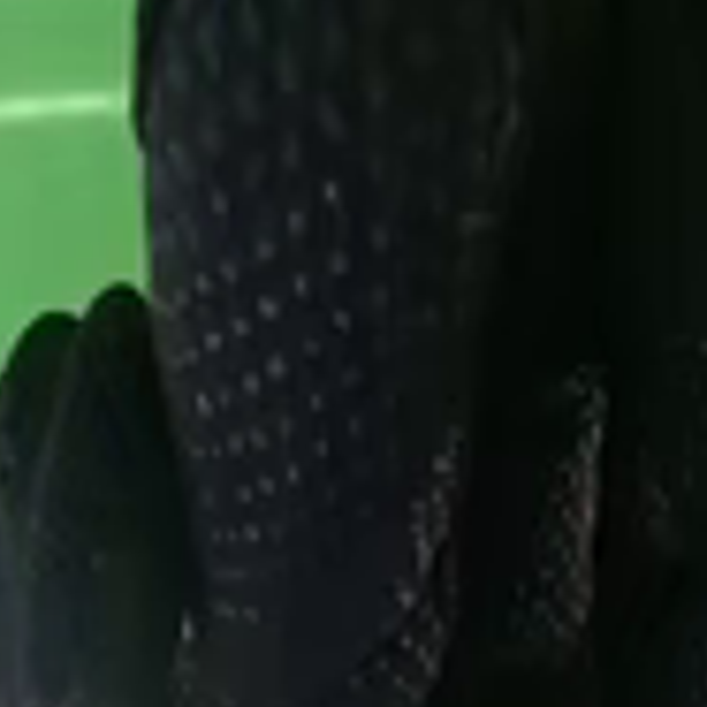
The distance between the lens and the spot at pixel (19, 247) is 117.8 cm.
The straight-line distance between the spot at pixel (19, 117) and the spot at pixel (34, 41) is 6.1 cm.
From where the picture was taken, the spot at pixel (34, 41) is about 111.9 cm away.
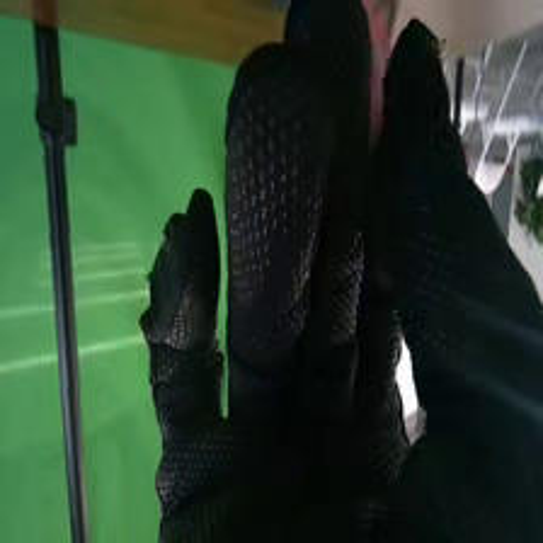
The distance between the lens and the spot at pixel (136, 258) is 108.5 cm.
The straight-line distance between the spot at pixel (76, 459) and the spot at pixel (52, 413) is 93.2 cm.
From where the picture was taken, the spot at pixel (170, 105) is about 107.9 cm away.
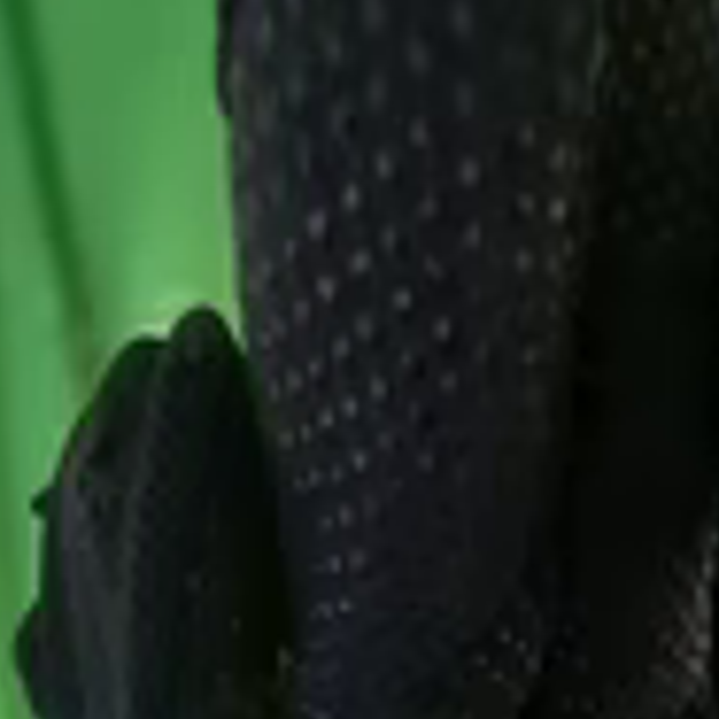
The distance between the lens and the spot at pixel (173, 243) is 127.0 cm.
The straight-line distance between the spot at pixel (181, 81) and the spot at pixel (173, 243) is 12.5 cm.
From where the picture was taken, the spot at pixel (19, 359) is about 131.5 cm away.
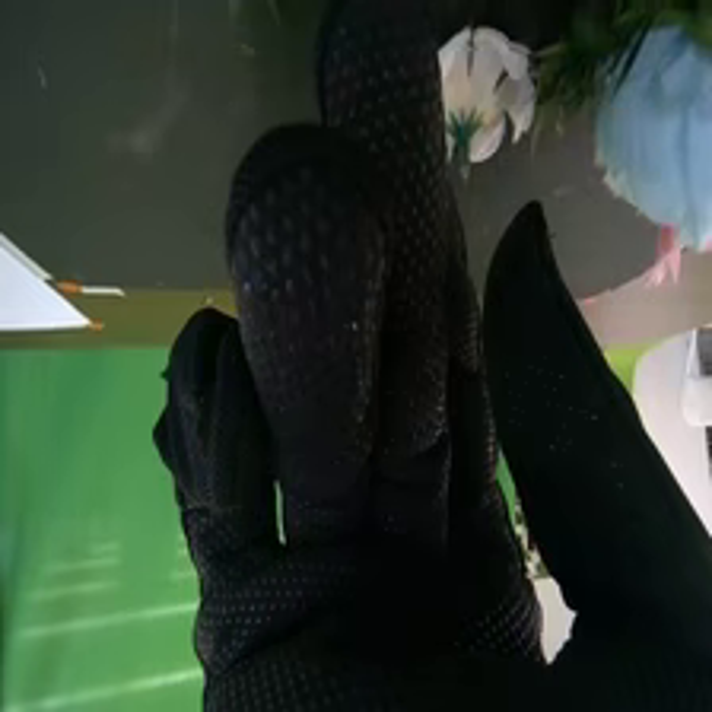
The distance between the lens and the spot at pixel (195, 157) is 15.1 cm.
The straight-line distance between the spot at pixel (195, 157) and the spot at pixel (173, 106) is 2.1 cm.
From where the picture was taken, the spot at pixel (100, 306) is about 26.4 cm away.
